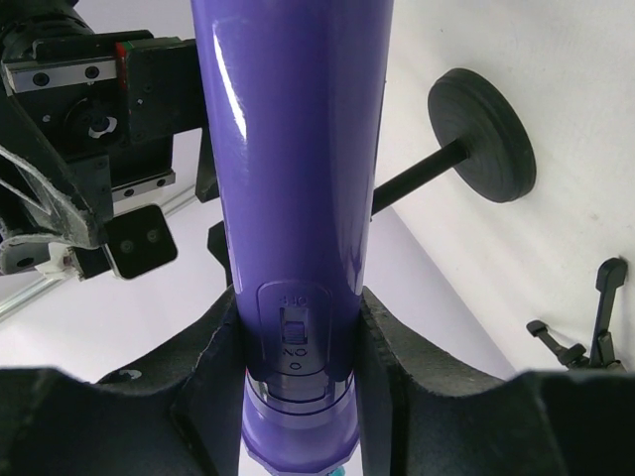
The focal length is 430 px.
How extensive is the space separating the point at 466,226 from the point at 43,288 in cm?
83.2

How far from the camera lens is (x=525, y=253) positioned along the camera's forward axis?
0.41m

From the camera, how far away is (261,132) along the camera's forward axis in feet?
0.26

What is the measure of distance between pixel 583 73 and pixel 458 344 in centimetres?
58.9

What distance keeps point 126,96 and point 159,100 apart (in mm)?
16

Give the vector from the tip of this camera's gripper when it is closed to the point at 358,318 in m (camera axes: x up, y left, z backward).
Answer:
(-0.002, -0.014, 0.034)

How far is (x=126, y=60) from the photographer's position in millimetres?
181

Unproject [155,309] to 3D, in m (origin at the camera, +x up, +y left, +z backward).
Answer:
(-0.141, 0.317, -0.835)

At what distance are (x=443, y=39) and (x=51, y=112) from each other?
274 millimetres

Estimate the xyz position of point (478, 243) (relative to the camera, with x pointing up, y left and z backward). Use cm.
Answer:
(-0.7, -20.0, -53.5)

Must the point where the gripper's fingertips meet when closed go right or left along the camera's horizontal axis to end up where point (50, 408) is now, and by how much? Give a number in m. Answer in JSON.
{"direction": "left", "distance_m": 0.018}

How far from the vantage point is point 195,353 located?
0.09 m

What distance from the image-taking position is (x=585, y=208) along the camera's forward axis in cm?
27.6

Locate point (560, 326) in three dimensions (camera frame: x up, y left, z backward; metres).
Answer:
(-0.089, -0.244, -0.432)

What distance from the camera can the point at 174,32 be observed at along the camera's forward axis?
0.70 m

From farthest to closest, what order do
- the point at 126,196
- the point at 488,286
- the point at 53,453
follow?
the point at 488,286 > the point at 126,196 > the point at 53,453

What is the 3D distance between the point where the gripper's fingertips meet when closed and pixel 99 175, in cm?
13.3

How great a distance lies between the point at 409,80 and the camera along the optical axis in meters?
0.45

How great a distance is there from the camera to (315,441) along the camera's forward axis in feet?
0.42

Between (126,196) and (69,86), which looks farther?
(126,196)

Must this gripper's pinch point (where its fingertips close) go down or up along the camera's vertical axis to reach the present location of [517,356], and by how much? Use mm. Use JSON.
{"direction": "down", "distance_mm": 161}

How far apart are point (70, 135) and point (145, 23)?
573mm

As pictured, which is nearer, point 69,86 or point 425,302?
point 69,86

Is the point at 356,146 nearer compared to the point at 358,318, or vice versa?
the point at 356,146

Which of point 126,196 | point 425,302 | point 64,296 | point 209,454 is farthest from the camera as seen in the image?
point 64,296

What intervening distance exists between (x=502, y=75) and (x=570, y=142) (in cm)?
6.3

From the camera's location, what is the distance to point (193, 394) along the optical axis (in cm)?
6.0
